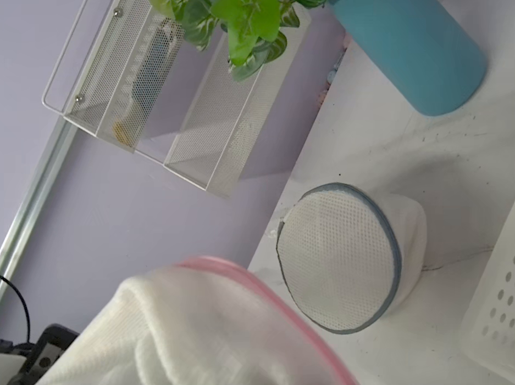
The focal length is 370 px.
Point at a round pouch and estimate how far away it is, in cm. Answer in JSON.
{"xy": [341, 256], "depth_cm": 40.6}
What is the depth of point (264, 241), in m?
0.762
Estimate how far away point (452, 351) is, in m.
0.384
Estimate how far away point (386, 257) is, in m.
0.386
